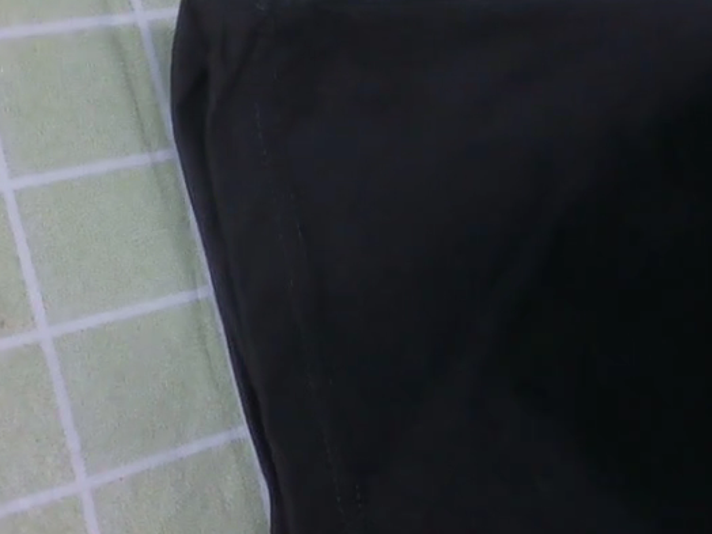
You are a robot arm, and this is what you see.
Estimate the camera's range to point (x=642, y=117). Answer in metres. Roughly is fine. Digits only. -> 0.42
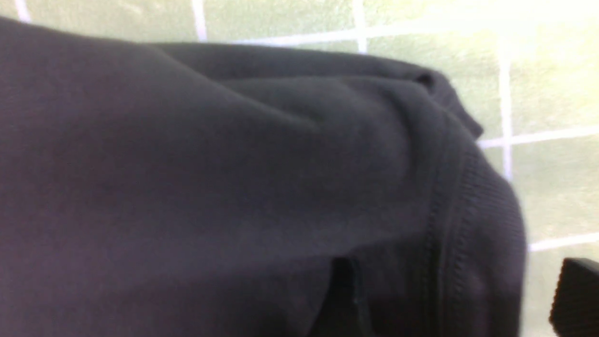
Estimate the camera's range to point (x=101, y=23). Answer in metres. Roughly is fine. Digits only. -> 0.12
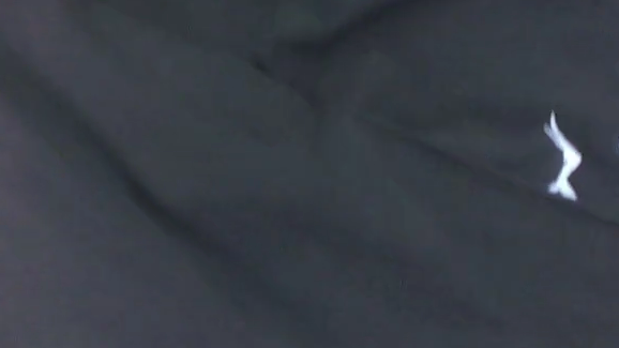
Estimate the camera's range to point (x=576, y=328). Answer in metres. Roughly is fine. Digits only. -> 0.34
